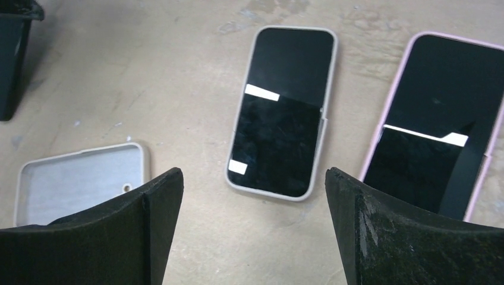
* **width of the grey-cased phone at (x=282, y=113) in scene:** 75 millimeters
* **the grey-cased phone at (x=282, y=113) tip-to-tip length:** 150 millimeters
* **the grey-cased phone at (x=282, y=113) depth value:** 217 millimeters
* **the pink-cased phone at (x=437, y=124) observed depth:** 188 millimeters
